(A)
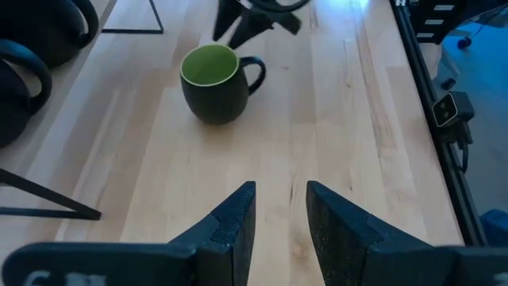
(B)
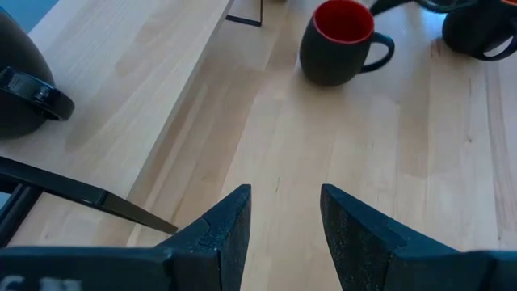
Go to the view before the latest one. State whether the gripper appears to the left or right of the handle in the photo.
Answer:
right
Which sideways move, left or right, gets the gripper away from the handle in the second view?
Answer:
right
